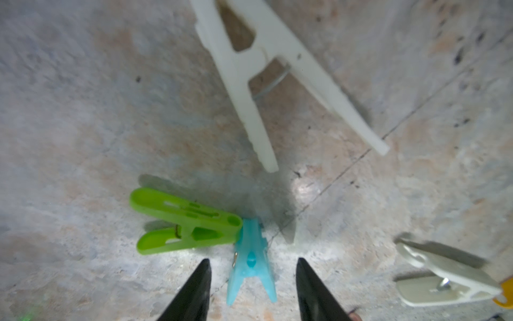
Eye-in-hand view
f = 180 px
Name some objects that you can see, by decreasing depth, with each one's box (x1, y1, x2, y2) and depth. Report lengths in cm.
- white clothespin: [396, 243, 502, 307], 10.9 cm
- blue clothespin: [227, 219, 277, 305], 8.6 cm
- green clothespin: [130, 188, 242, 255], 8.0 cm

